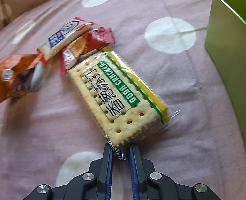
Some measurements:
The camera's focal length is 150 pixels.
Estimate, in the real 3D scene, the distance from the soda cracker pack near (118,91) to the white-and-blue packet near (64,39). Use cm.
12.2 centimeters or so.
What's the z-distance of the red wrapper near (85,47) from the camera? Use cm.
Roughly 16.5 centimeters.
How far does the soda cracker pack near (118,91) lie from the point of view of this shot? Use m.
0.129 meters from the camera.
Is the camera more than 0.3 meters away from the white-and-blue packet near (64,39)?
no
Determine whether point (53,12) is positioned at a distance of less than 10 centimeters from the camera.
no
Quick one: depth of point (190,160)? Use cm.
I'd say 10.7 centimeters.
